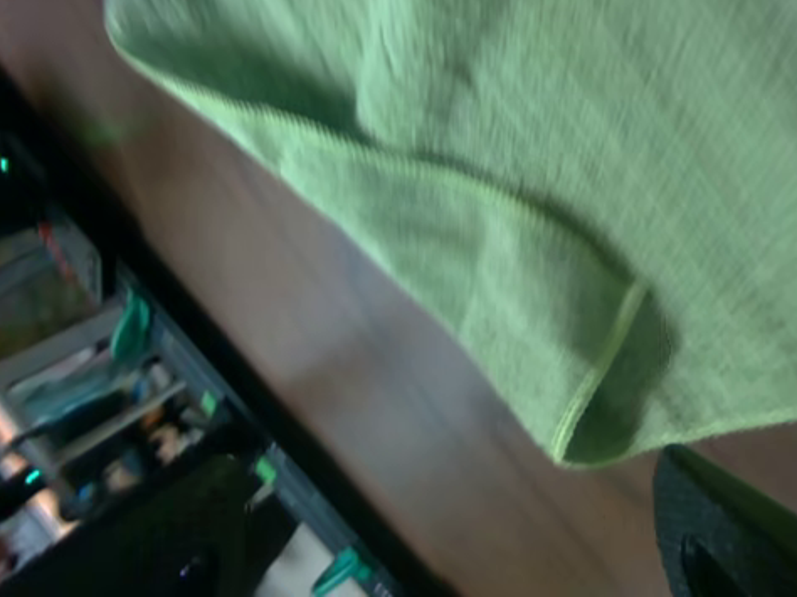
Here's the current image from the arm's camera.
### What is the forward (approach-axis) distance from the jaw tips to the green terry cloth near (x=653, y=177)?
approximately 8.6 centimetres

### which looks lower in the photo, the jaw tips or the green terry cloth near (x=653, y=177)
the jaw tips

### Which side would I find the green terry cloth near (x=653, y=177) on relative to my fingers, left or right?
right

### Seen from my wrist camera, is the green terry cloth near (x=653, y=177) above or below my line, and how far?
up: 3.6 centimetres

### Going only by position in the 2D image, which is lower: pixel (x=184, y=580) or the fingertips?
pixel (x=184, y=580)

